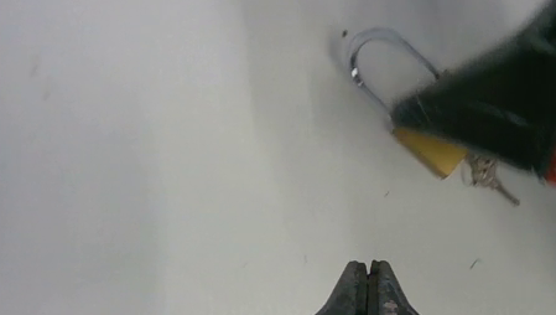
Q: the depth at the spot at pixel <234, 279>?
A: Looking through the camera, the spot at pixel <234, 279> is about 13.3 inches away.
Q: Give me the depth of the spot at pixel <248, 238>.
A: The estimated depth of the spot at pixel <248, 238> from the camera is 13.6 inches.
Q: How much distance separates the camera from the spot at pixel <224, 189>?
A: The estimated depth of the spot at pixel <224, 189> from the camera is 13.9 inches.
